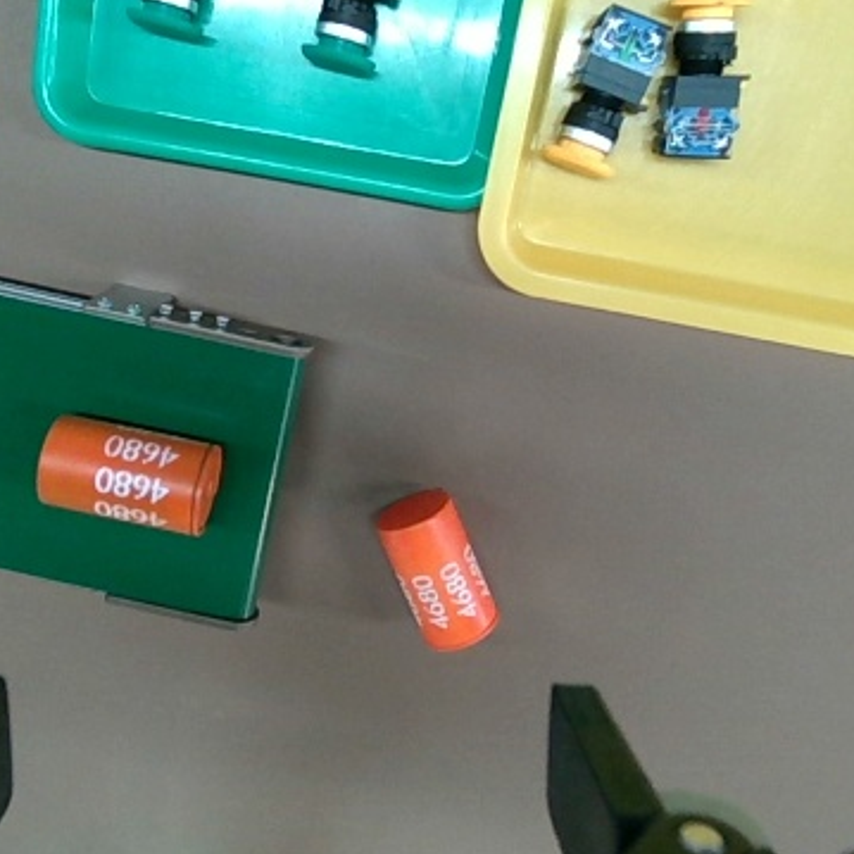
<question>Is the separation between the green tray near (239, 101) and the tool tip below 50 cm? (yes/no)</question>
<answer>yes</answer>
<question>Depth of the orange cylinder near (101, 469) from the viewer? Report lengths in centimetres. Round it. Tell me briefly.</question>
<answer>About 45 cm.</answer>
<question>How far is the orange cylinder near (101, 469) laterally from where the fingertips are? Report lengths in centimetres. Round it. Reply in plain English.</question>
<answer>Roughly 11 cm to the left for the orange cylinder near (101, 469).</answer>
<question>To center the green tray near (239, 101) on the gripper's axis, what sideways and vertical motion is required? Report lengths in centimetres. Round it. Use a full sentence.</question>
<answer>The gripper should go 4 cm to the left and 17 cm up.</answer>
